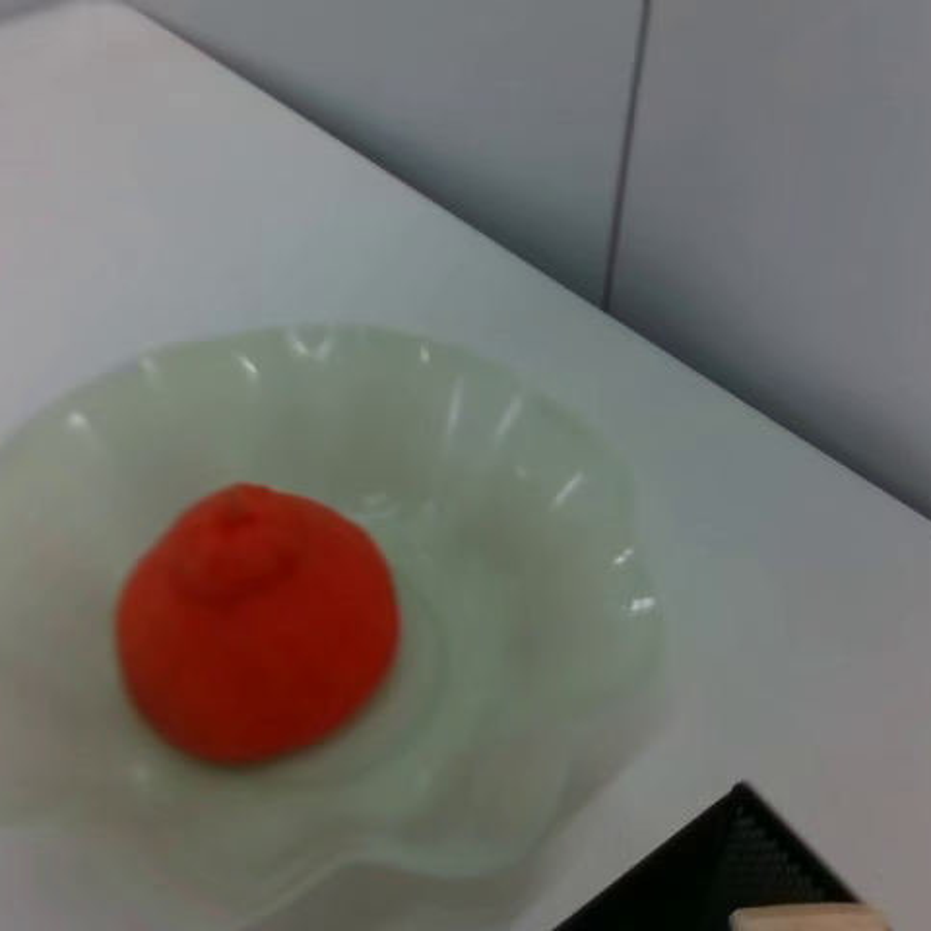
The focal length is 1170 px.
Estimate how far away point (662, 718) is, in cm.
38.5
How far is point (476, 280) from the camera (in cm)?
54.3
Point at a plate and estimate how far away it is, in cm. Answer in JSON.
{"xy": [551, 505], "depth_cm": 43.4}
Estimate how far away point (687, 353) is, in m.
0.523
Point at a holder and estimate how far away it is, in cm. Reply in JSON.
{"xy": [697, 895], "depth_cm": 26.2}
